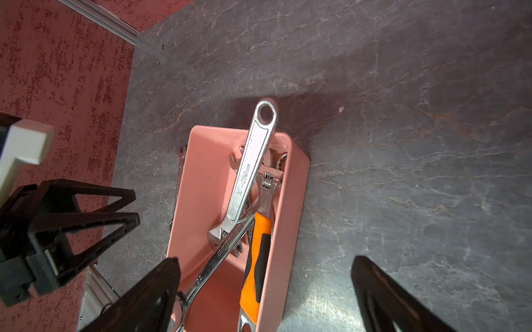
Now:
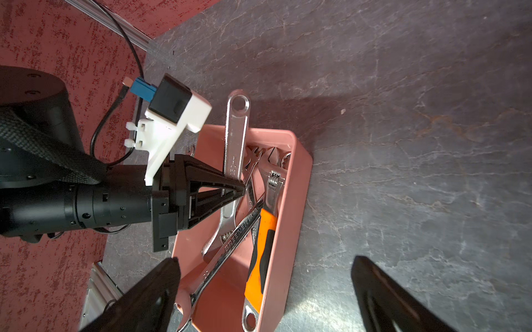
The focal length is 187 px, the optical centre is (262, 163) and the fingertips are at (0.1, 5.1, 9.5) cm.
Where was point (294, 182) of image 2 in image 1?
[291, 184]
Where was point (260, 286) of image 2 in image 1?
[256, 294]
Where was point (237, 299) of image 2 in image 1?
[232, 307]
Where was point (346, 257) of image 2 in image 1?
[346, 262]
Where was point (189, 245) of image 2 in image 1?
[184, 247]
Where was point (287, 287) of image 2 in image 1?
[285, 292]
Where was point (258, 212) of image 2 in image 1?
[252, 216]
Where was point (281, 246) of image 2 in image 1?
[278, 250]
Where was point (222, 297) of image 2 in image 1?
[216, 304]
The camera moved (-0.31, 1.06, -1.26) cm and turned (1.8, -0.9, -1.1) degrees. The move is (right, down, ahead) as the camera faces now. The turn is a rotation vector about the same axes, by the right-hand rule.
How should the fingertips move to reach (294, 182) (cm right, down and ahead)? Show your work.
Match in image 1: (291, 184)
Lens distortion: small
Corrected for the turn = (291, 184) rotated by (-1.8, 0.9, 1.1) degrees = (294, 191)
Parallax in y = 191 - 182 = 9 px, too small to triangulate
Depth by eye ≈ 20.6 cm
Right of the camera = (x - centre x) * depth / focal length = (294 - 262) * 20.6 / 187 = 3.5 cm
Down from the camera = (y - centre y) * depth / focal length = (182 - 163) * 20.6 / 187 = 2.1 cm
From the fingertips = (right, down, depth) - fingertips = (3.5, 2.1, 20.6) - (0.1, 5.1, 9.5) = (3.4, -3.0, 11.1) cm
If I closed now, would that point be between the fingertips? no
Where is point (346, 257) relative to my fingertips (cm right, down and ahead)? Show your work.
Match in image 1: (346, 262)
Lens distortion: small
Corrected for the turn = (346, 262) rotated by (-1.8, 0.9, 1.1) degrees = (349, 272)
Parallax in y = 272 - 257 = 15 px
Pixels from centre = 272 - 163 = 109 px
Depth = (focal length * move down - pixels from centre * move ahead) / parallax = (187 * 1.06 - 109 * (-1.26)) / 15 = (198.22 - (-137.34)) / 15 = 335.56 / 15 = 22.4 cm
Right of the camera ≈ 10.1 cm
Down from the camera ≈ 10.6 cm
From the fingertips = (right, down, depth) - fingertips = (10.1, 10.6, 22.4) - (0.1, 5.1, 9.5) = (10.0, 5.5, 12.9) cm
If I closed now, would that point be between the fingertips? no
